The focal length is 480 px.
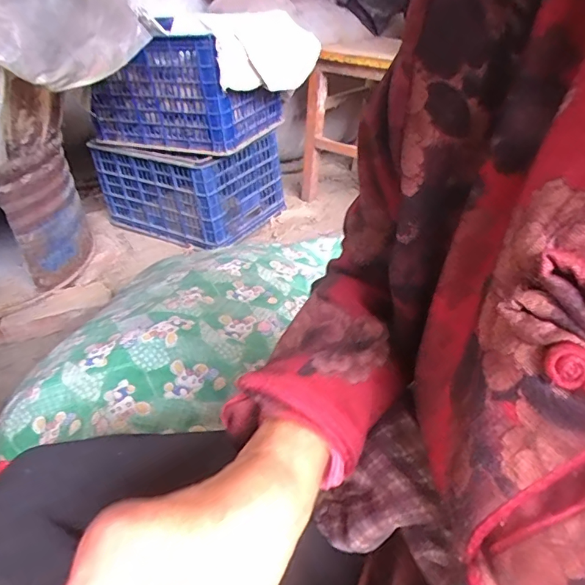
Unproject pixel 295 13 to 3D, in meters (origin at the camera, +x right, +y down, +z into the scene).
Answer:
(0.009, -0.915, 1.559)

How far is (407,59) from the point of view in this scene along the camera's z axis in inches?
7.22

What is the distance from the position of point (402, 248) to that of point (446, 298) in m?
0.03

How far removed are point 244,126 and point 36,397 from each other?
2.873ft

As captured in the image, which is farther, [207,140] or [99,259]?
[99,259]

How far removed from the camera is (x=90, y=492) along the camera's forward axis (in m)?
0.30

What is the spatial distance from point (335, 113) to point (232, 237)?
607 millimetres

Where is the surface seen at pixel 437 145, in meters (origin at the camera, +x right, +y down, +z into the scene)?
(0.058, -0.059, 0.190)

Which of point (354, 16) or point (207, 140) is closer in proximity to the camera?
point (207, 140)

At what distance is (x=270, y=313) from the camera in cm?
70.3

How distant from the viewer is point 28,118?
1.02 metres

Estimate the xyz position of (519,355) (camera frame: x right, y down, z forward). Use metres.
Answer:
(0.067, 0.019, 0.140)

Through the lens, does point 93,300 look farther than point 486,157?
Yes

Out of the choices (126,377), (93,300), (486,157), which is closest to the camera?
(486,157)

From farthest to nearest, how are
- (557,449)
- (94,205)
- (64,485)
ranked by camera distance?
(94,205) > (64,485) > (557,449)

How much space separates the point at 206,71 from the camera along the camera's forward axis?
1.10 meters

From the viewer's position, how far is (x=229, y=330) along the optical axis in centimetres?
65.3

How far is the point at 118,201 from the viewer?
151.9 centimetres

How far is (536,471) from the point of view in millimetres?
138

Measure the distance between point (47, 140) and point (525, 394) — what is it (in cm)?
120.0

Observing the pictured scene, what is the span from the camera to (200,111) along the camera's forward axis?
1.16m

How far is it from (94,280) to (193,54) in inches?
24.31

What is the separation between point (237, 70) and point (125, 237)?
62.8 centimetres
